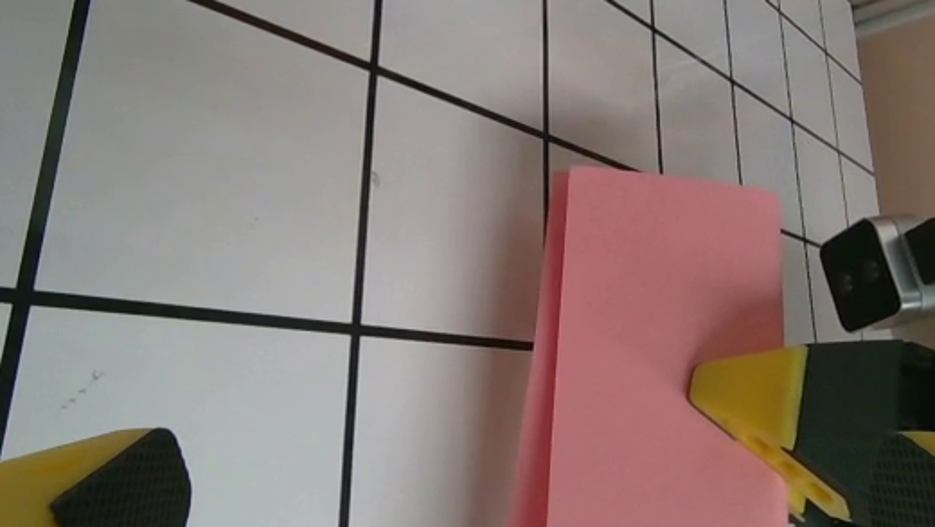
(1) Please estimate the fingertips' distance from the paper near (x=657, y=380). Round it.
Solution: I'd put it at 17 cm.
